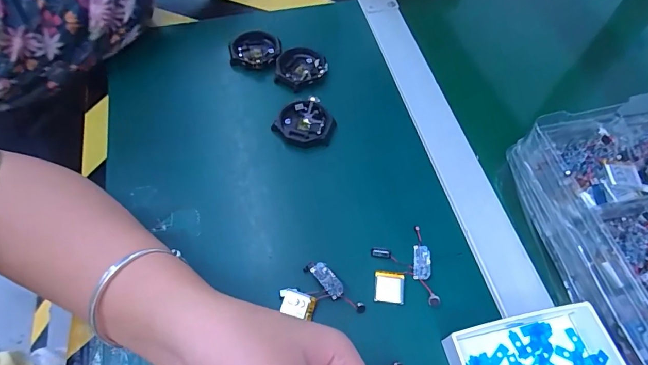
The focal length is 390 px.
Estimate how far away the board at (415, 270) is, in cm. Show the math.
Endpoints: (370, 249), (439, 304)
Actual size ~ 6.7 cm
Size in the image = sqrt((439 - 370)**2 + (304 - 249)**2) = 88 px
Distance = focal length * actual size / size in the image = 390 * 6.7 / 88 = 29.7 cm
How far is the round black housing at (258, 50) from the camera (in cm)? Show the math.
Endpoints: (229, 50), (281, 50)
Actual size ~ 5.6 cm
Size in the image = 281 - 229 = 52 px
Distance = focal length * actual size / size in the image = 390 * 5.6 / 52 = 42.0 cm
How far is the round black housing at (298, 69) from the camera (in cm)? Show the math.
Endpoints: (275, 69), (328, 69)
Actual size ~ 5.4 cm
Size in the image = 328 - 275 = 53 px
Distance = focal length * actual size / size in the image = 390 * 5.4 / 53 = 39.7 cm
